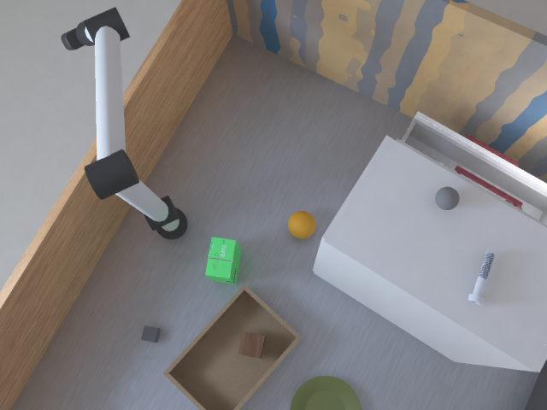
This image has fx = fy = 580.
What depth would a depth sensor at the camera report for the ball at 447,198?
[A] 2.27 m
[B] 3.36 m
[C] 1.04 m
[D] 1.54 m
[C]
Range to the block at 150,334?
[A] 3.45 m
[B] 1.52 m
[C] 2.29 m
[D] 1.00 m
[B]
Tell me the distance from the viewpoint to the point at 95,316.
[A] 1.57 m
[B] 1.11 m
[A]
How far do you reckon the block at 150,334 is from the box at 223,260?
[A] 0.10 m
[B] 0.17 m
[C] 0.30 m
[D] 0.06 m
[C]
What's the distance from my viewpoint to the box at 223,260?
[A] 2.49 m
[B] 1.42 m
[B]
which one closer to camera, the point at 96,235 or the bolt at 482,279?
[A] the point at 96,235
[B] the bolt at 482,279
[B]
